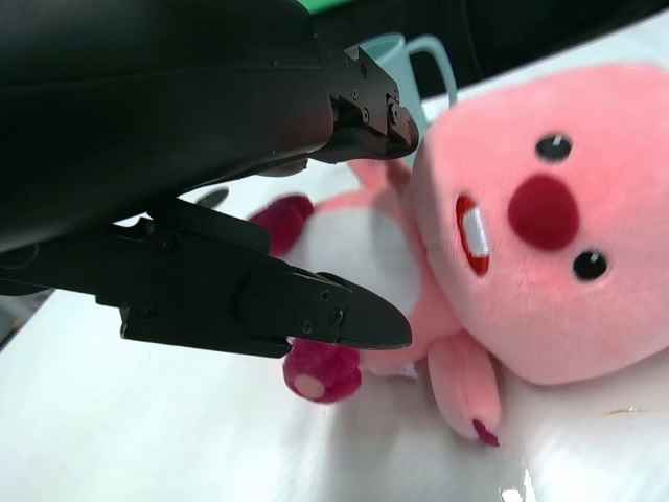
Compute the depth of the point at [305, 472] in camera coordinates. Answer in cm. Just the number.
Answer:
19.5
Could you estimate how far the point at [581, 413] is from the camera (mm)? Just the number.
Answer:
167
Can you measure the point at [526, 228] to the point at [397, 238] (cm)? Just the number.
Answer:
4.5
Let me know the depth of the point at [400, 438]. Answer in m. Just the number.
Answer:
0.190
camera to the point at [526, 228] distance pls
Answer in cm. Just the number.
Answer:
13.5
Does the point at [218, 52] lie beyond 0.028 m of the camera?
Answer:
yep
